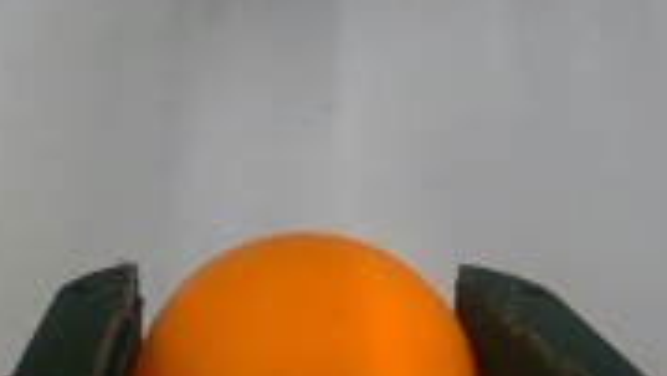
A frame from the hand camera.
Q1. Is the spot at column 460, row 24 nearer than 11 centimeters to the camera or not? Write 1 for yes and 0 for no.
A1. 0

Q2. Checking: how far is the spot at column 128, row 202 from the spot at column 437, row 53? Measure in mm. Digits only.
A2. 100

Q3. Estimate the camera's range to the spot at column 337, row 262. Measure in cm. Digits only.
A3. 9.0

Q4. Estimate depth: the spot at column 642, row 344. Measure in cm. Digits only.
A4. 20.8

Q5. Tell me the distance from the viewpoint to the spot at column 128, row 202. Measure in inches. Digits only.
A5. 9.1

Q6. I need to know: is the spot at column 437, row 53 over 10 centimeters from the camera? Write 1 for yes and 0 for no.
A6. 1

